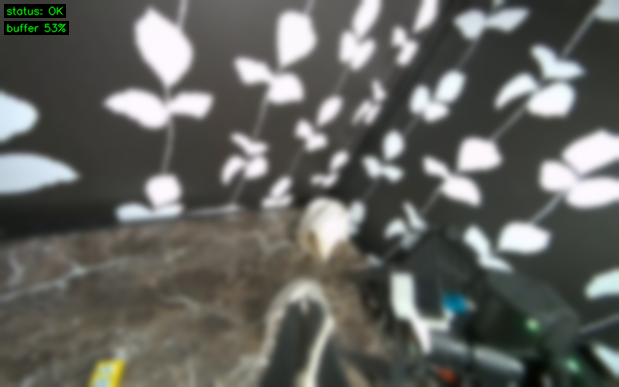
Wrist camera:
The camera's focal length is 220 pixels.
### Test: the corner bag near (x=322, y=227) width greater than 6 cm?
Yes.

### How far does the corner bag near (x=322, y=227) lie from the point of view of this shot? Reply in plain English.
It's 69.6 cm away.

